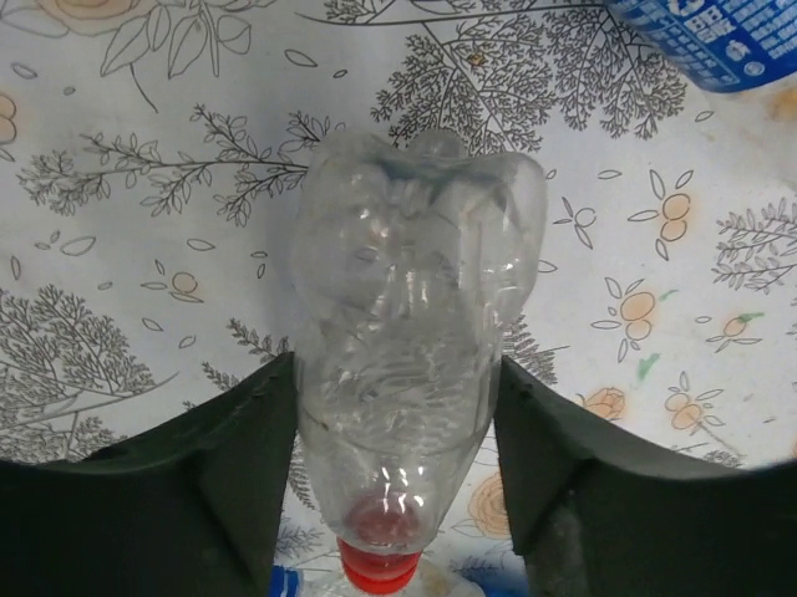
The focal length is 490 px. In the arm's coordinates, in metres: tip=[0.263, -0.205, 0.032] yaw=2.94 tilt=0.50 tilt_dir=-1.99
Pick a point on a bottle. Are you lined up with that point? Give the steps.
Bottle: pixel (416, 248)
Going straight down, the gripper lands at: (394, 365)
Offset right in the picture ≈ 0.001 m
Offset up in the picture ≈ 0.044 m
Picture right, in the arm's axes = (cos(yaw), sin(yaw)) = (cos(2.94), sin(2.94)) = (-0.980, 0.200)
Picture up, in the arm's axes = (-sin(yaw), cos(yaw)) = (-0.200, -0.980)
Move = offset right · picture right + offset up · picture up = 0.001 · (-0.980, 0.200) + 0.044 · (-0.200, -0.980) = (-0.010, -0.043) m
Goal = tip + move = (0.263, -0.205) + (-0.010, -0.043) = (0.253, -0.248) m
Length of the move = √((-0.010)² + (-0.043)²) = 0.044 m
Lined up (within 0.02 m)? 0.044 ≥ 0.02, so no
